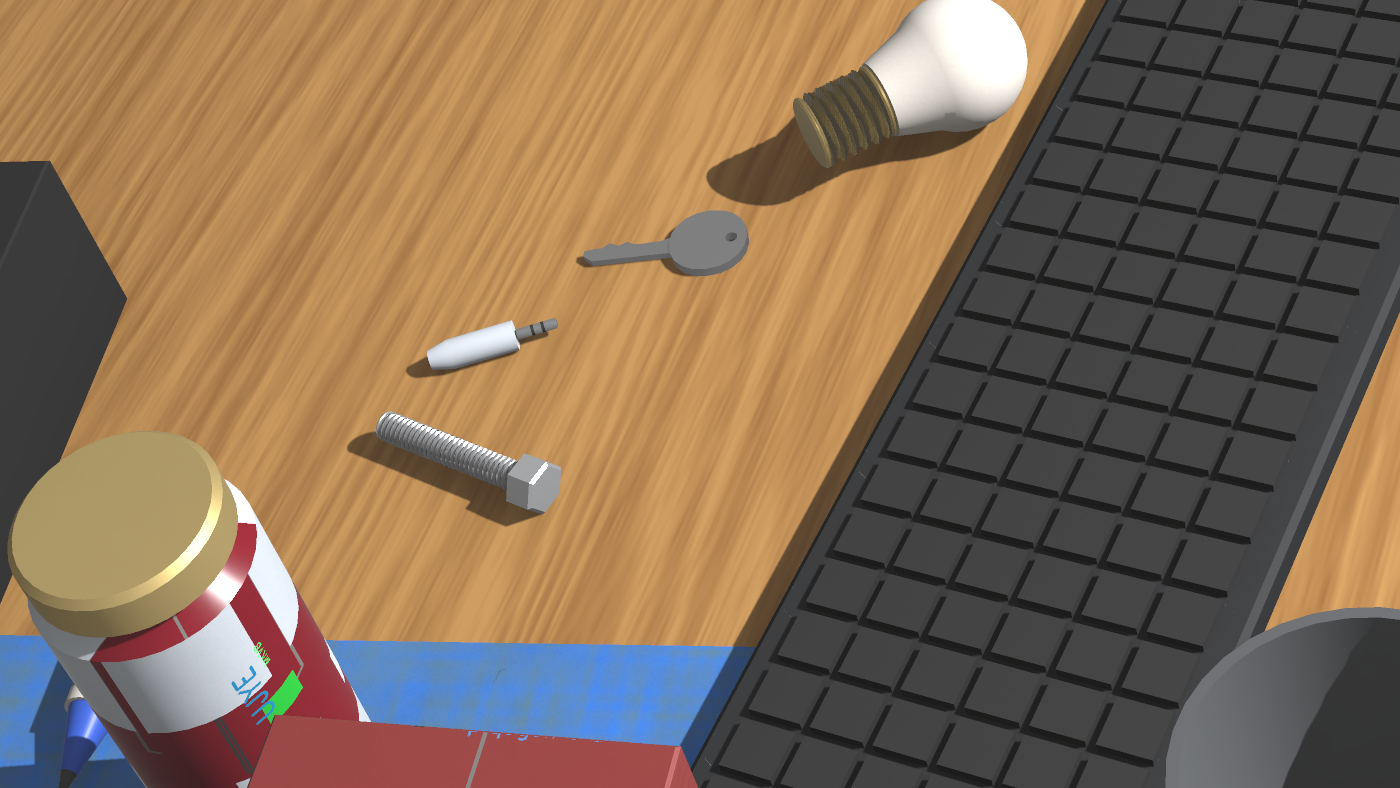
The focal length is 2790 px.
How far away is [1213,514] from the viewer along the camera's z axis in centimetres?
77.5

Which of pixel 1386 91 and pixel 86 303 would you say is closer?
pixel 1386 91

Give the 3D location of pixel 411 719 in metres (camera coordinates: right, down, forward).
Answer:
(-0.084, 0.095, 0.813)

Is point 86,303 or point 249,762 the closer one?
point 249,762

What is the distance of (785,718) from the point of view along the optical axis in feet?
2.503

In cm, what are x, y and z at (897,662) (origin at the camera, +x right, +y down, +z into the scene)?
(5.4, 7.4, 76.7)

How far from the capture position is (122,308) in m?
0.953

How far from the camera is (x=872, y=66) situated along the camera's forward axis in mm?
898

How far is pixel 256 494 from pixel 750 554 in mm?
168

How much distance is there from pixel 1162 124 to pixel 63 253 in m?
0.359

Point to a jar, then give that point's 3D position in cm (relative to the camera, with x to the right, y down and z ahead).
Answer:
(171,609), at (-12.8, 5.2, 67.4)

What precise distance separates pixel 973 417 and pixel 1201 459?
2.73 inches

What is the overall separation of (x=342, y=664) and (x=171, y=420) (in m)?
0.129

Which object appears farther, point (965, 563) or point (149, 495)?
point (965, 563)

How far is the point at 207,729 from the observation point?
70.3 centimetres

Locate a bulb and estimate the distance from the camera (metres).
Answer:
[921, 80], 0.891 metres

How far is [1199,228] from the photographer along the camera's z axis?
2.773 feet

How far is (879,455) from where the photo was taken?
2.689 ft

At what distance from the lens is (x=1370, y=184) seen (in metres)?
0.841
